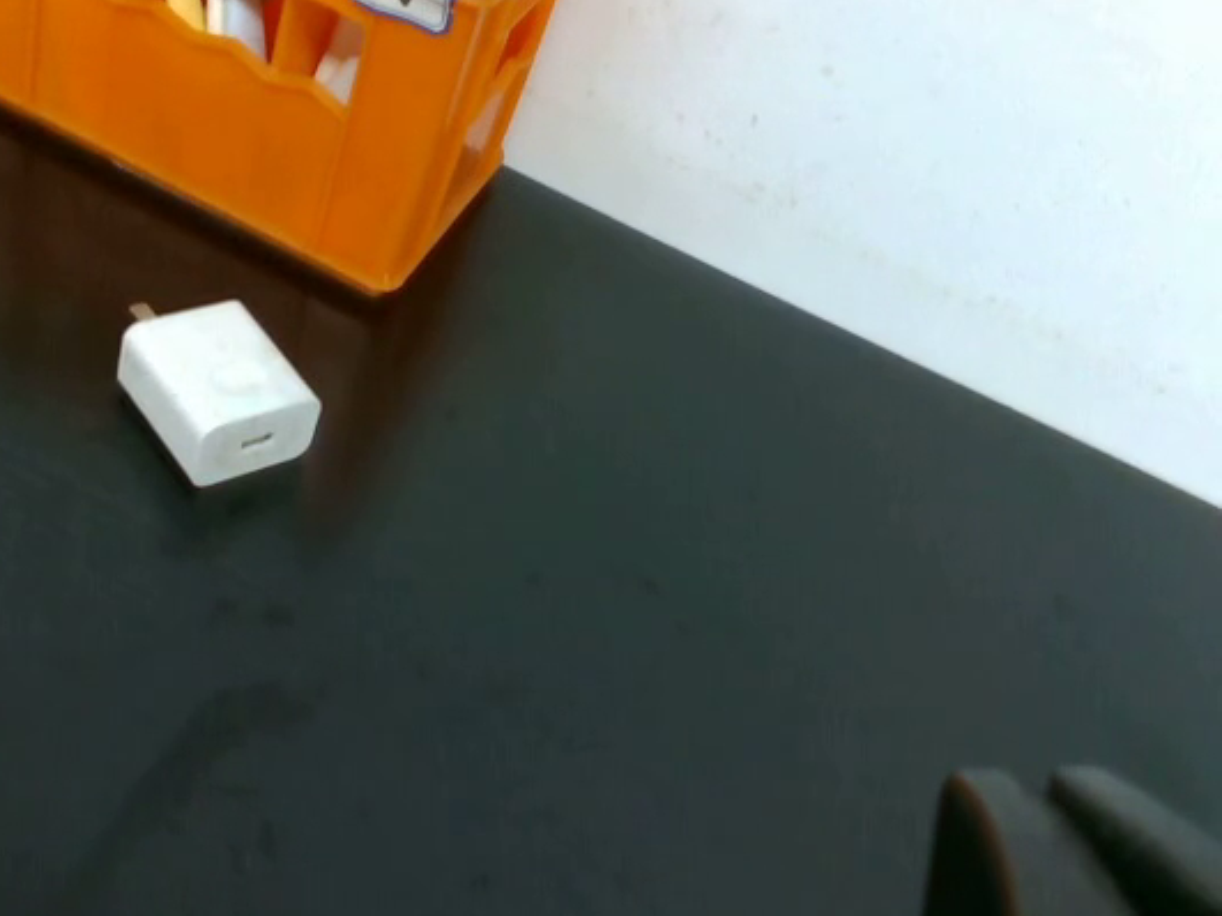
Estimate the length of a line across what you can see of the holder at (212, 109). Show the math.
Physical span ≈ 21.0 cm
Edges: (3, 104), (516, 104)
Apparent span = 516 − 3 = 513 px
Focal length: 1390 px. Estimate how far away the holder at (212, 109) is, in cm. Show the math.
Distance from the camera = focal length × physical span ÷ apparent span = 1390 × 21.0 ÷ 513 = 56.9 cm
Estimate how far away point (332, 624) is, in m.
0.445
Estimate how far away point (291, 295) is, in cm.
54.5
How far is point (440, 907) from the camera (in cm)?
39.2
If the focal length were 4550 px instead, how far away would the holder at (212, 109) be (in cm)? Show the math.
Distance from the camera = focal length × physical span ÷ apparent span = 4550 × 21.0 ÷ 513 = 186.3 cm
